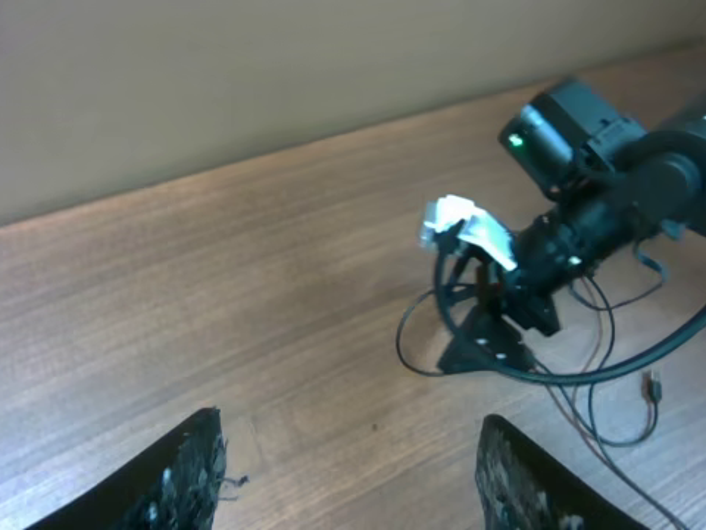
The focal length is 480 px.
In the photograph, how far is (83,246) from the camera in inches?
19.48

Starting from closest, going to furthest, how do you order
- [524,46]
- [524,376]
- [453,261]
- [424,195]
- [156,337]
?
[524,376] → [156,337] → [453,261] → [424,195] → [524,46]

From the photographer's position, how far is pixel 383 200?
1.875 feet

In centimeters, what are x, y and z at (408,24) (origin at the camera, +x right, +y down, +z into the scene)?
(6.0, -26.2, 51.7)

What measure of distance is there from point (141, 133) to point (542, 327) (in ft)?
1.389

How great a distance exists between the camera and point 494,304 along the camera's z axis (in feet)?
1.199

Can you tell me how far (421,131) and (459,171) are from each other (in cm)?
7.7

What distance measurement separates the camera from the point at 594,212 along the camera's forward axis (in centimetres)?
33.8

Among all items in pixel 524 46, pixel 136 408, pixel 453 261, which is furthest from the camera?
pixel 524 46

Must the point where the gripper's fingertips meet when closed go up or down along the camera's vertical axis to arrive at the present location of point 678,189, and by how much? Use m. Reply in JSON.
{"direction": "up", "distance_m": 0.079}

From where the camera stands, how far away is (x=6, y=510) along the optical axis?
38.1 centimetres

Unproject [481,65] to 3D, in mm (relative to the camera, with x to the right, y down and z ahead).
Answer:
(171, -265, 632)

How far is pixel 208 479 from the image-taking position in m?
0.087

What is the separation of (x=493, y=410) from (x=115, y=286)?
1.305 feet

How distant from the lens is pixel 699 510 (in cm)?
45.1

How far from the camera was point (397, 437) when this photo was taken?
0.447 meters

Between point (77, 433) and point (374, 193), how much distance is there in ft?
1.274

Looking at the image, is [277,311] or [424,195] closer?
[277,311]

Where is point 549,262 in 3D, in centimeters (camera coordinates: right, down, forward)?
(15.0, -0.2, 36.2)

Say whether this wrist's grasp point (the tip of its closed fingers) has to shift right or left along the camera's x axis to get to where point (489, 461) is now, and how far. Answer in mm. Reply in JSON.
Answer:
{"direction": "right", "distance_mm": 25}

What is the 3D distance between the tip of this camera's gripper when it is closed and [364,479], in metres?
0.367

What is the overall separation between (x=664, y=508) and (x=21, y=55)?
0.687 meters

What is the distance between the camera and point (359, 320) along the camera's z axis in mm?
497

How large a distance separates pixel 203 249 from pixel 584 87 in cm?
38.5

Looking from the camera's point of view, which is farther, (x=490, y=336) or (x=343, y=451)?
(x=343, y=451)

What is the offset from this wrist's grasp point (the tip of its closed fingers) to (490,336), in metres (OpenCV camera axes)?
(0.106, 0.021, 0.271)

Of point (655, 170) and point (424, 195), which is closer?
point (655, 170)
